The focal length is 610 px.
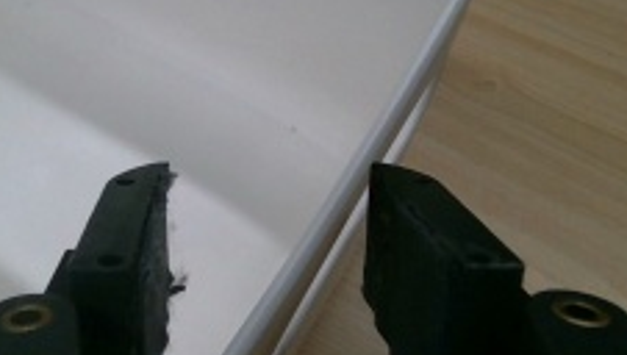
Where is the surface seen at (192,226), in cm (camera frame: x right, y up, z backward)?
(-4.9, -1.9, -23.8)

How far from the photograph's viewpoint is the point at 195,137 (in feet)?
0.837

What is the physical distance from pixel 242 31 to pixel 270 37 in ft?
0.043

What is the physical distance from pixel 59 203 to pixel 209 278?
0.069 meters

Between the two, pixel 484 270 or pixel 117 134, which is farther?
pixel 117 134

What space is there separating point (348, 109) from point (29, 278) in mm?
142

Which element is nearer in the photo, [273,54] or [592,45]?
[273,54]

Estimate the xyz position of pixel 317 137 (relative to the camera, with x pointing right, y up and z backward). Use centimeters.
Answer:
(0.1, 1.7, -25.9)

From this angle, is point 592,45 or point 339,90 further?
point 592,45

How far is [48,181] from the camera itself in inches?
9.37

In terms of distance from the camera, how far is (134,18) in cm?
27.0

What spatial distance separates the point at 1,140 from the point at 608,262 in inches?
9.89

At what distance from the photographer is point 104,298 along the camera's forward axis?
0.228 ft

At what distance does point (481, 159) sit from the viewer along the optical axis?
26.9 cm

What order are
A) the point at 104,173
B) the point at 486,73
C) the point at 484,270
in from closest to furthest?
1. the point at 484,270
2. the point at 104,173
3. the point at 486,73

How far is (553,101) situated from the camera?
288mm

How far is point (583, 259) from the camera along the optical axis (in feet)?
0.818

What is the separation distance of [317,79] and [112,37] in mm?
103

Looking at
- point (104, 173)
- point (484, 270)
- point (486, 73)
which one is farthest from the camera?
point (486, 73)

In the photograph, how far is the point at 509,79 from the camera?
0.960 feet

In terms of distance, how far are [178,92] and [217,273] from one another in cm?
8.5

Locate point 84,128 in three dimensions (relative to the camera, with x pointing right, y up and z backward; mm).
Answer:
(-100, 21, -252)

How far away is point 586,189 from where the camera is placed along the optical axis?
0.871ft
